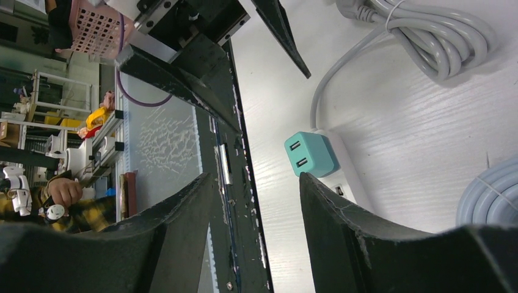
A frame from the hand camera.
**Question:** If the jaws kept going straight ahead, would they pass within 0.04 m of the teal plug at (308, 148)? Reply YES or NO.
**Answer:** NO.

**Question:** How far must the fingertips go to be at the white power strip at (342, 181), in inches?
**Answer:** Estimated at 5.7 in.

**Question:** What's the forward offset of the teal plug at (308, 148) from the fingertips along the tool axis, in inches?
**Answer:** Around 2.8 in forward.

